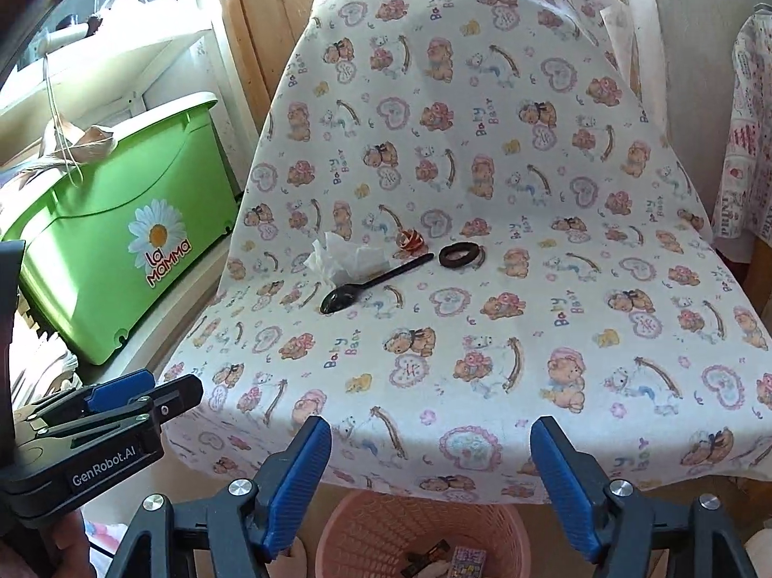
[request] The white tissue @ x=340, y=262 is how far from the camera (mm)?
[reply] The camera is 283 mm from the white tissue @ x=340, y=262.
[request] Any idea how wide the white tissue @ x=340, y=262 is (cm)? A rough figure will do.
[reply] Around 4 cm, I'd say.
